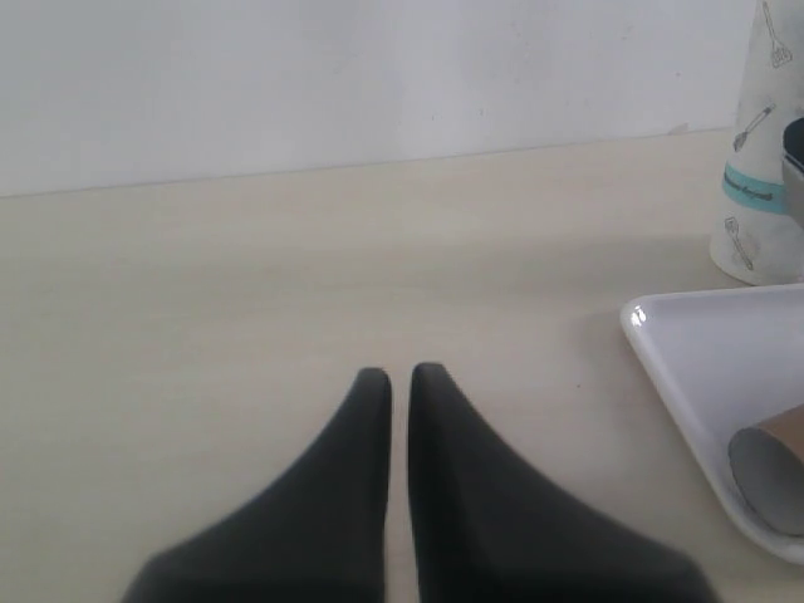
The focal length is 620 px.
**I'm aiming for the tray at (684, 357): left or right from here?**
right

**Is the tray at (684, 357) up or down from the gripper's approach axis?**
down

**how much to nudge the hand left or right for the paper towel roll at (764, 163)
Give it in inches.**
9 right

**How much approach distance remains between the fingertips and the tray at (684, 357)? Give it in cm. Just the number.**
23

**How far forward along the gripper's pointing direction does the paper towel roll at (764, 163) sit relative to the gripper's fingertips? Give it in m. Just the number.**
0.30

